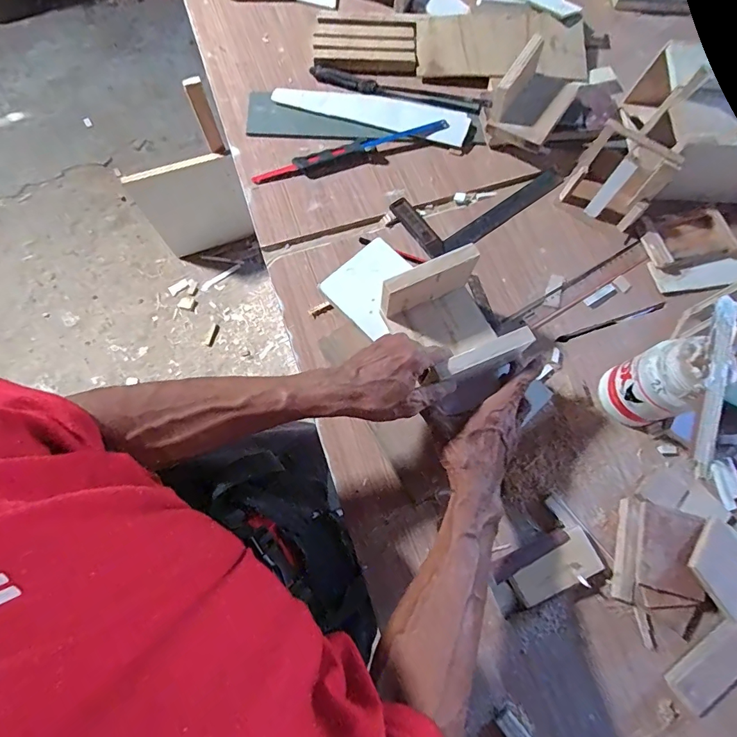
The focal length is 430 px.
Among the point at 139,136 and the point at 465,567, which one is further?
the point at 139,136

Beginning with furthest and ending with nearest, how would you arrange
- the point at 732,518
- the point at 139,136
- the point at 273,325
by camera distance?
1. the point at 139,136
2. the point at 273,325
3. the point at 732,518

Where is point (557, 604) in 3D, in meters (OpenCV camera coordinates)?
(0.213, 0.266, 0.483)

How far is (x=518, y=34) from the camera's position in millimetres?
696

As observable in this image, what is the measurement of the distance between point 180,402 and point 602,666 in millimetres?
512

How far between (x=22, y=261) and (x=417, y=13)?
147.3 centimetres

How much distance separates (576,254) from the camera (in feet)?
2.029

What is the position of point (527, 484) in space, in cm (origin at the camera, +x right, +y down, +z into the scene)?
(19.2, 13.9, 51.4)

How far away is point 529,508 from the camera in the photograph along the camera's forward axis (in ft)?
1.664

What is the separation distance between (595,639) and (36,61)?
8.408 feet

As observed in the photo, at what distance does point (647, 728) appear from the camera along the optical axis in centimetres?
44.5

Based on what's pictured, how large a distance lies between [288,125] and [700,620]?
0.852m

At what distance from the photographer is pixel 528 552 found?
0.477m

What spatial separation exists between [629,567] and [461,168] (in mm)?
577

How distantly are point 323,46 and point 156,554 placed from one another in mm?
784

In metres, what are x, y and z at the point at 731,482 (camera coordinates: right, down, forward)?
(0.447, 0.141, 0.525)

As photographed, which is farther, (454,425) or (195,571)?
(454,425)

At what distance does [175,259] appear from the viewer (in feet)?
4.778

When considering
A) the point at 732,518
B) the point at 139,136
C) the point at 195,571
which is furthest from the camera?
the point at 139,136

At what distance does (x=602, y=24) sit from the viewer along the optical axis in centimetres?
76.1

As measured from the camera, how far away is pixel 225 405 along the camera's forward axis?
357 mm

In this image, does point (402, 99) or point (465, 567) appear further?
point (402, 99)

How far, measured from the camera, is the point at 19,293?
141.6cm
